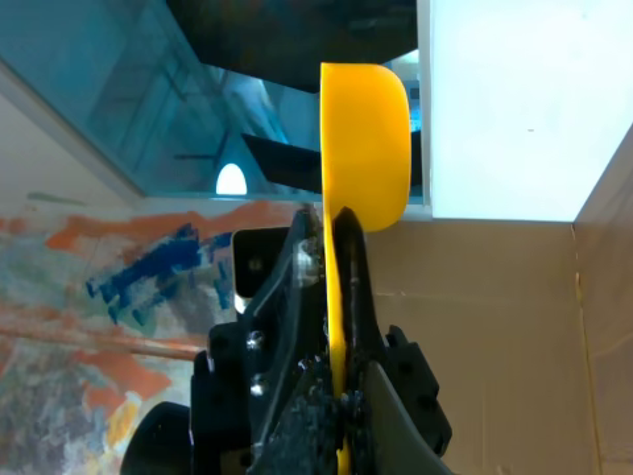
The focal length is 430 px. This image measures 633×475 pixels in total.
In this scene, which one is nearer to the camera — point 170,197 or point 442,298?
point 442,298

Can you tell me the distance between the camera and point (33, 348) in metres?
1.236

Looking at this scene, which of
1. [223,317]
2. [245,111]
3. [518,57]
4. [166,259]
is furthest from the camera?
[245,111]

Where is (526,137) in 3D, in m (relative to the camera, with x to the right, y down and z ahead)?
(0.413, -0.196, 0.823)

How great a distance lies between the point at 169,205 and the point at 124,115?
0.386 metres

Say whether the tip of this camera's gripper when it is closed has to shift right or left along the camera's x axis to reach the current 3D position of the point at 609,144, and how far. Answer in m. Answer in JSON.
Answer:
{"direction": "right", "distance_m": 0.558}

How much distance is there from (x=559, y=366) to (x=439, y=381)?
0.257m

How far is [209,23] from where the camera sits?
91.2 centimetres

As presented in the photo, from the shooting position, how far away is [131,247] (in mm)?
1331

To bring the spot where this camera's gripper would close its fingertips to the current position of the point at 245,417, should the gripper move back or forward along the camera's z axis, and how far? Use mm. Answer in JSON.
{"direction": "forward", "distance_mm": 74}

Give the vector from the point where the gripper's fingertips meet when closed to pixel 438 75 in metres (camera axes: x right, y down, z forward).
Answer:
(0.210, -0.316, 0.642)

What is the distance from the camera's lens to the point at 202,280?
121.6 cm

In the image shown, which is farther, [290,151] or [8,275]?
[8,275]

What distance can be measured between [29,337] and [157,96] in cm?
116.7

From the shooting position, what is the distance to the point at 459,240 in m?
1.101

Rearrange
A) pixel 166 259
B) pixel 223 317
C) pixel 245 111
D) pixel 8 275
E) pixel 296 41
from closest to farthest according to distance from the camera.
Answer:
pixel 296 41 → pixel 223 317 → pixel 166 259 → pixel 8 275 → pixel 245 111

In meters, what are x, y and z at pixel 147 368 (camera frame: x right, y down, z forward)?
(-0.440, 0.342, 1.127)

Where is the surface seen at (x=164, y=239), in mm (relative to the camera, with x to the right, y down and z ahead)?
(-462, 6, 1317)

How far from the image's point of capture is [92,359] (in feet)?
3.862

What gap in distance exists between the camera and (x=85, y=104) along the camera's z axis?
47.04 inches

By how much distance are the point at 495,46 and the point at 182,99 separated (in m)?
1.996

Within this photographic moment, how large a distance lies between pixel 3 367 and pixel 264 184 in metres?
0.900

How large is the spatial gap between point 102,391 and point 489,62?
3.843ft

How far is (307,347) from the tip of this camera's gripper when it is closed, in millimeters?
31

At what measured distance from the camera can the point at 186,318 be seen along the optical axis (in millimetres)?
1170

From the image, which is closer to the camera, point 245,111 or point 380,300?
point 380,300

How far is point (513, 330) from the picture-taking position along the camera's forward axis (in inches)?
37.83
